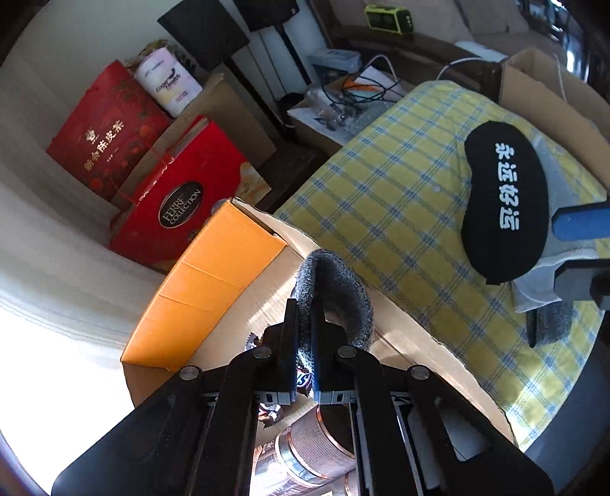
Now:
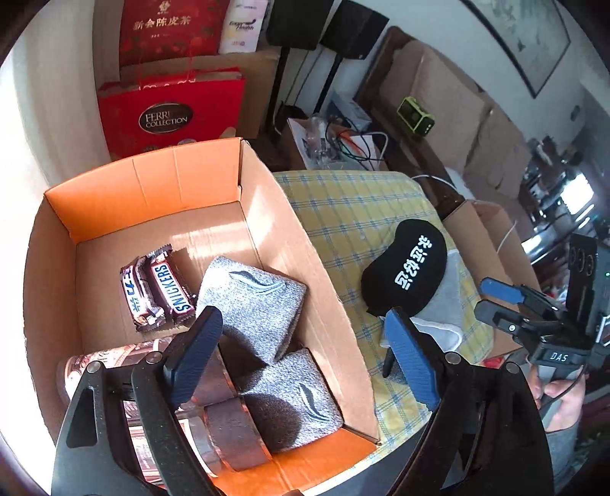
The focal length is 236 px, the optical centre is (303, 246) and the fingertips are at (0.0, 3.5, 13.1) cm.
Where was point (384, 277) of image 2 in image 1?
[486, 230]
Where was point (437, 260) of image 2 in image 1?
[530, 165]
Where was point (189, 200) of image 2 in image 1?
[239, 279]
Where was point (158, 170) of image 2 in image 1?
[185, 283]
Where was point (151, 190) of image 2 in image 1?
[198, 299]
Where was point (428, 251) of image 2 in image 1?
[515, 160]
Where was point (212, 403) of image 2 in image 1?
[348, 471]
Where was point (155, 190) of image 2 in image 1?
[200, 297]
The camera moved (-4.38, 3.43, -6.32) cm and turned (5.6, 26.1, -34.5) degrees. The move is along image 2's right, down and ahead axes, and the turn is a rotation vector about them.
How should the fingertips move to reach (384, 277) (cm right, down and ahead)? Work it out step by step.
In image 1: (486, 230)
Lens distortion: too large to triangulate
Depth by eye ~ 27.0 cm
Right of the camera ~ 9.8 cm
Down from the camera ~ 3.8 cm
From the fingertips = (right, down, depth) - fingertips = (9.8, 3.8, 27.0) - (0.0, 3.5, 13.1) = (9.8, 0.3, 13.9) cm
Would closing now pinch that exact spot? no
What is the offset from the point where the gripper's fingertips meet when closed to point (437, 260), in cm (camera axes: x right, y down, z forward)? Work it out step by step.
In image 1: (530, 165)
Lens distortion: too large to triangulate
Depth by eye ~ 28.7 cm
Right of the camera ~ 18.6 cm
Down from the camera ~ 2.0 cm
From the fingertips = (right, down, depth) - fingertips = (18.6, 2.0, 28.7) - (0.0, 3.5, 13.1) = (18.6, -1.5, 15.6) cm
Would closing now pinch that exact spot? no
